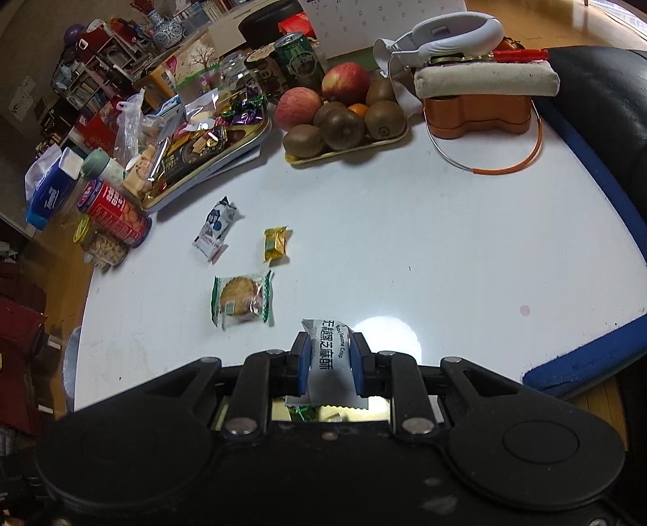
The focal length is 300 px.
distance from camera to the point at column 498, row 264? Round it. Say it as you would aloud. ten inches
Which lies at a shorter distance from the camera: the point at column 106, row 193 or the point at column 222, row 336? the point at column 222, row 336
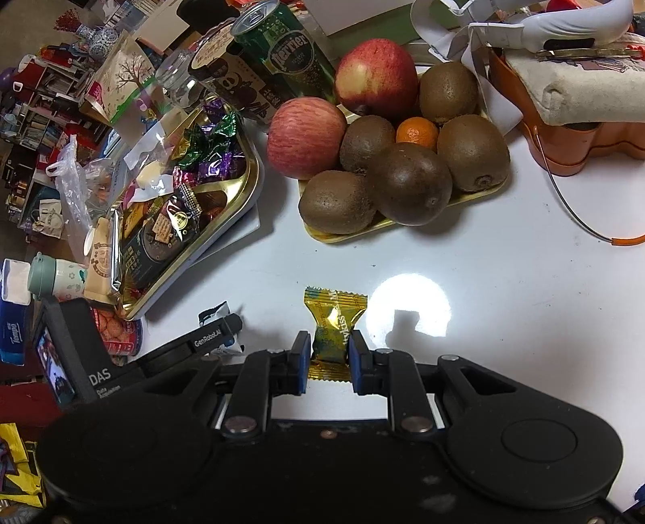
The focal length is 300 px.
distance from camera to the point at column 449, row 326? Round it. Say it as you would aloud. eight inches
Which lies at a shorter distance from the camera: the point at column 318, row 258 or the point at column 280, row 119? the point at column 280, row 119
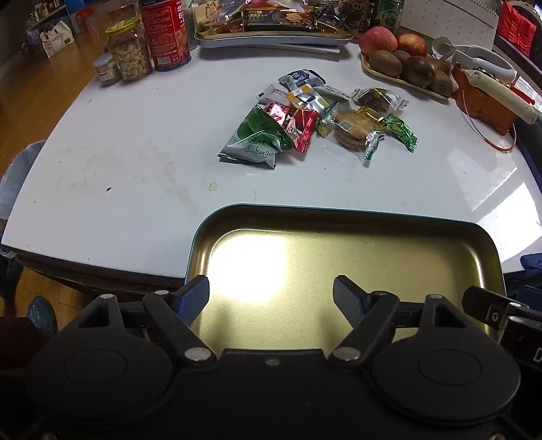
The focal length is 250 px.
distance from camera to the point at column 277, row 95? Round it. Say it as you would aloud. twelve inches
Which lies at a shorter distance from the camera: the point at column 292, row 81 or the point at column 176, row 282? the point at column 176, row 282
